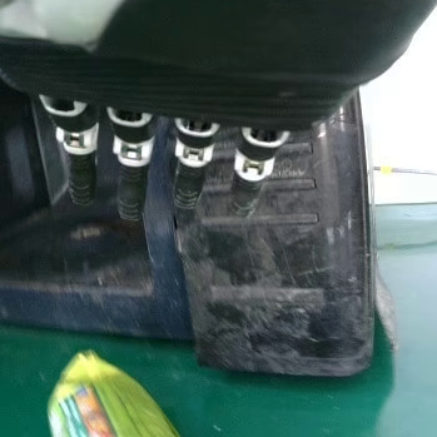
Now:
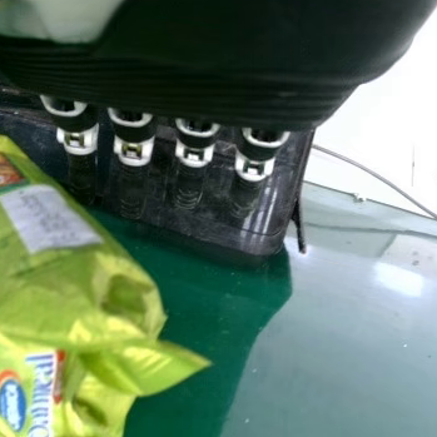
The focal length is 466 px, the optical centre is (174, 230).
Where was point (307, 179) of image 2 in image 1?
[395, 200]
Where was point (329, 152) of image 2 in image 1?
[413, 169]
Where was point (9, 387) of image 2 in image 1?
out of view
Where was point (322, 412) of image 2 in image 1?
out of view
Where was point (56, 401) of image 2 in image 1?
out of view
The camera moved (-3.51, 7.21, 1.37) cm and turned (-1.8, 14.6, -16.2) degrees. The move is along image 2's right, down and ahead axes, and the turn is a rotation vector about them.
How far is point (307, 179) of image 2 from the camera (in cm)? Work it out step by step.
In image 1: (395, 200)
Lens distortion: too large to triangulate
Depth ≈ 58.0 cm
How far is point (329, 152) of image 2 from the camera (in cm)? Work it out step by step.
In image 1: (413, 169)
Lens distortion: too large to triangulate
Depth ≈ 57.2 cm
